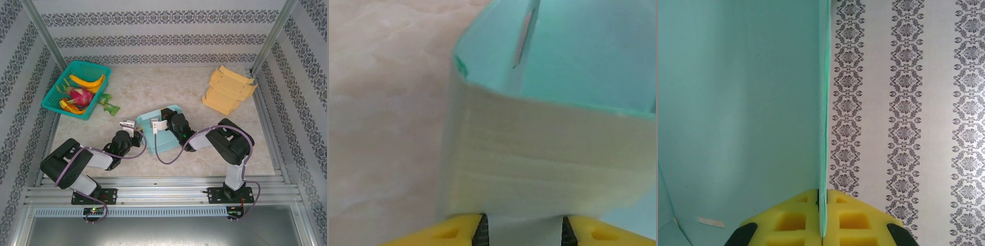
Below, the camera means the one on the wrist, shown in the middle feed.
Where does the paper box at pixel (605, 47) sit relative to the end effector, in its frame, along all three axes?
A. right: 1.7 centimeters; down: 4.6 centimeters; forward: 1.0 centimeters
B. right: 1.7 centimeters; up: 4.6 centimeters; forward: 1.0 centimeters
Answer: B. right: 1.7 centimeters; up: 4.6 centimeters; forward: 1.0 centimeters
